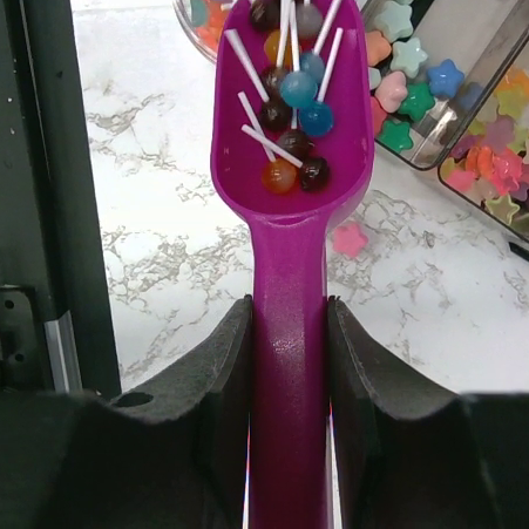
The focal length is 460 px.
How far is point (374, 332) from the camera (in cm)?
33.6
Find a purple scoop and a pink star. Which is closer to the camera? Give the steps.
Purple scoop: pixel (290, 224), depth ≈ 14.3 cm
Pink star: pixel (350, 241), depth ≈ 30.9 cm
Compare the depths: 14.3 < 30.9
Answer: purple scoop
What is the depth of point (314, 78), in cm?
18.1
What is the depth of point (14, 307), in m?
0.320
